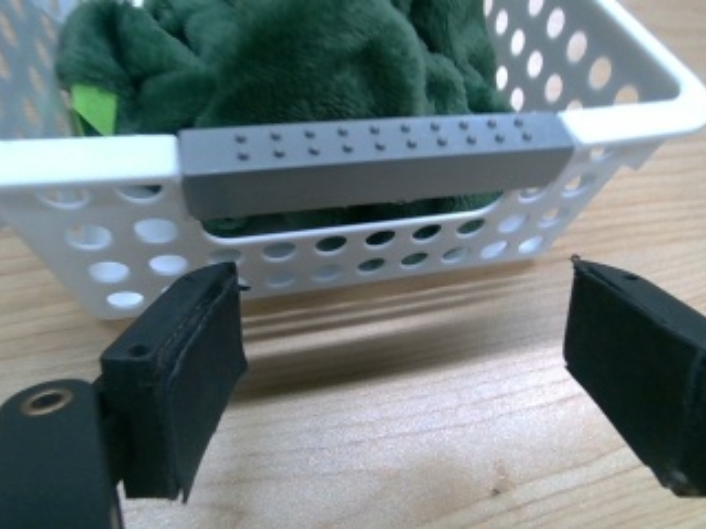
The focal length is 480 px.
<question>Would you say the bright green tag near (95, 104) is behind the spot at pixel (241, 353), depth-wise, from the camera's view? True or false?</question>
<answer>true</answer>
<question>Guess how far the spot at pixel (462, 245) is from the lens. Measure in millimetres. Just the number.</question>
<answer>149</answer>
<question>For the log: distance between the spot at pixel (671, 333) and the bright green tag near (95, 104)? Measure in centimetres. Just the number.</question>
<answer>16.5</answer>
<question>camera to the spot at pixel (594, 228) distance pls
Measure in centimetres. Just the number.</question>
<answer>19.2</answer>
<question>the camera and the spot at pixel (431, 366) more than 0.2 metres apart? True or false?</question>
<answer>false</answer>
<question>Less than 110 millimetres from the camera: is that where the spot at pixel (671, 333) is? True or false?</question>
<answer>true</answer>
